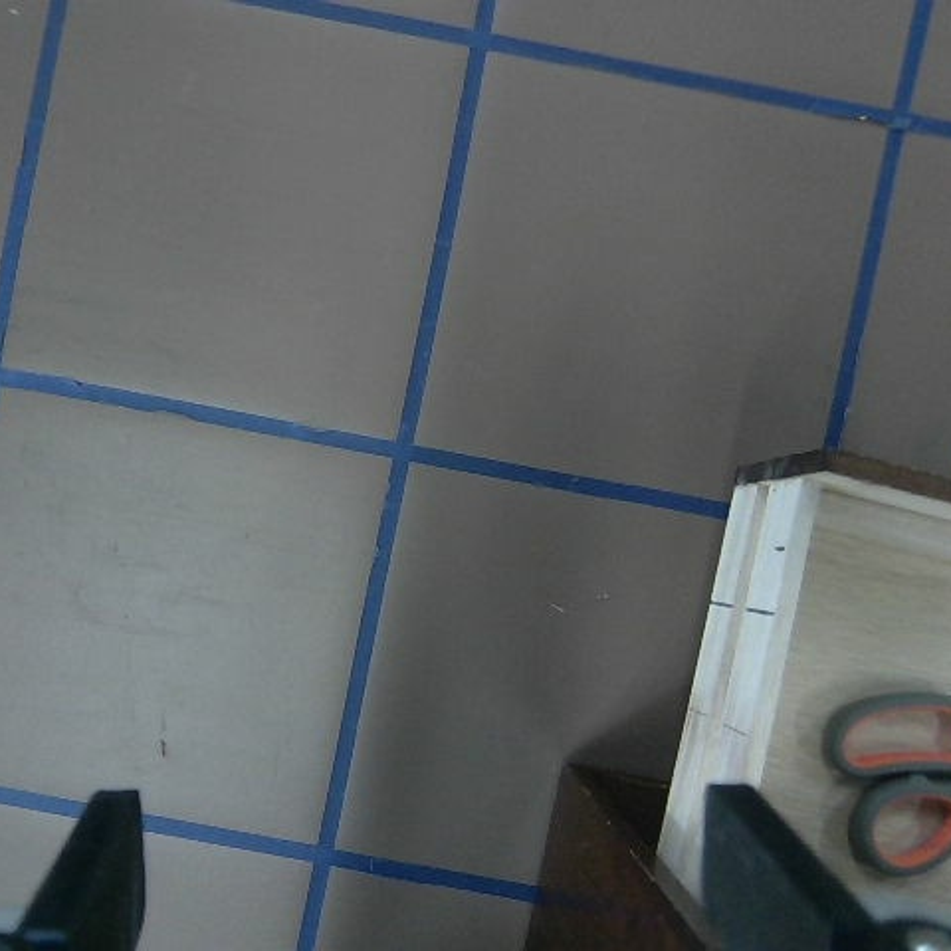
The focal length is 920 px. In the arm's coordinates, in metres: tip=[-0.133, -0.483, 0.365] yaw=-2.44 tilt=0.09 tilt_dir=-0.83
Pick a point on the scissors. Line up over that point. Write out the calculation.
Scissors: pixel (902, 741)
Spot straight below the gripper: (370, 567)
Error right in the image ≈ 0.233 m
Error up in the image ≈ -0.065 m
Image right, in the arm's axes = (cos(yaw), sin(yaw)) = (cos(-2.44), sin(-2.44)) = (-0.764, -0.645)
Image up, in the arm's axes = (-sin(yaw), cos(yaw)) = (0.645, -0.764)
Move = error right * image right + error up * image up = 0.233 * (-0.764, -0.645) + (-0.065) * (0.645, -0.764) = (-0.220, -0.101) m
Goal = tip + move = (-0.133, -0.483) + (-0.220, -0.101) = (-0.353, -0.584) m
Length of the move = sqrt((-0.220)^2 + (-0.101)^2) = 0.242 m
Lined up before the move (within 0.02 m)? 0.242 >= 0.02, so no
